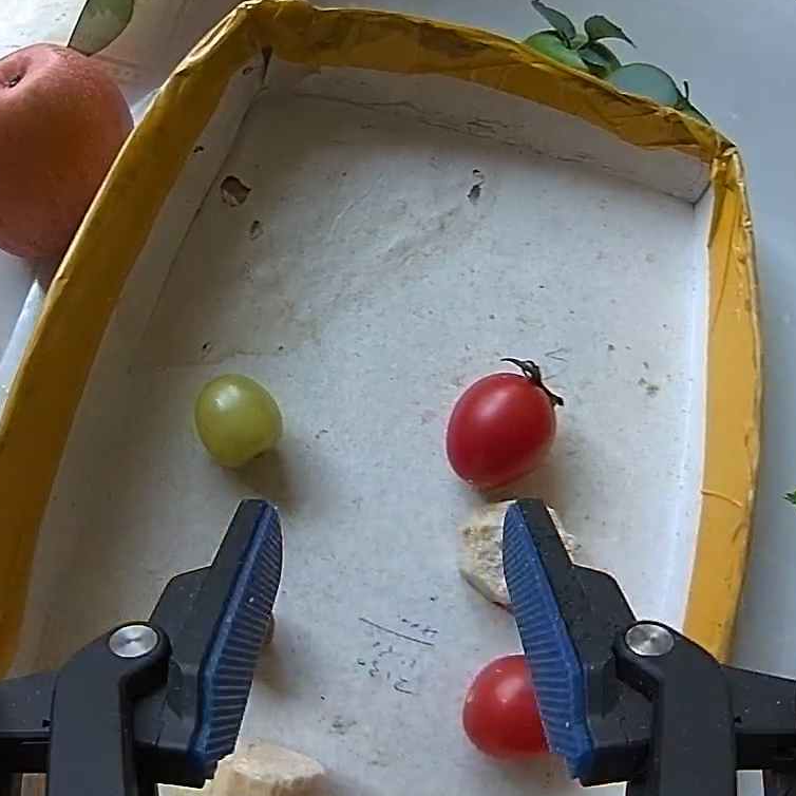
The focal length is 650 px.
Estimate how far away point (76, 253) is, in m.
0.159
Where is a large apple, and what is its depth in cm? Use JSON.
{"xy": [36, 146], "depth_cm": 17.3}
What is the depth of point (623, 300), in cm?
21.7
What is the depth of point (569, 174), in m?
0.235
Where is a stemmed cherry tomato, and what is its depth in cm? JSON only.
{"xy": [499, 429], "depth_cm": 17.2}
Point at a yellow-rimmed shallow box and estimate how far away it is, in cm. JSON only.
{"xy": [731, 332], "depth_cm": 18.6}
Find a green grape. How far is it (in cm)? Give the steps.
Position in the image: (237, 420)
Edges: (215, 378), (257, 458)
Size in pixels = sqrt((257 - 215)^2 + (458 - 378)^2) = 90 px
Real size: about 2.5 cm
Depth = focal length * real size / size in pixels = 650 * 2.5 / 90 = 18.1 cm
